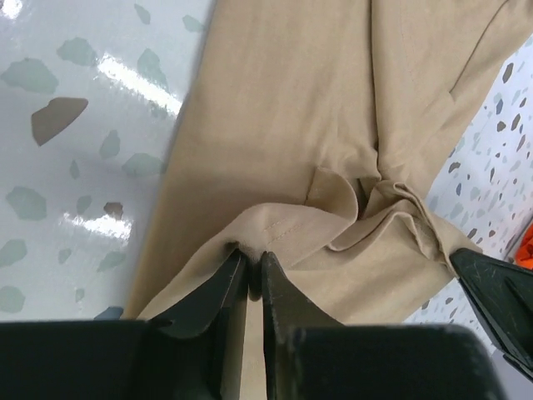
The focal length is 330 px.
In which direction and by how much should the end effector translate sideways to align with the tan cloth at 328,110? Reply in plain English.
Relative to the jaws, the side-to-side position of the tan cloth at 328,110 is 4.6 centimeters to the right.
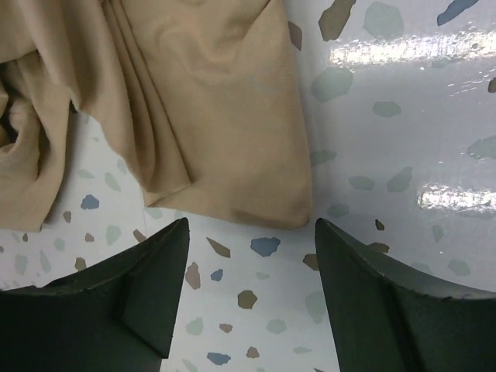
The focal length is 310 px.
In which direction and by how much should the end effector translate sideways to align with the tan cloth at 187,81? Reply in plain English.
Relative to the jaws, the side-to-side position of the tan cloth at 187,81 is 3.5 centimeters to the left.
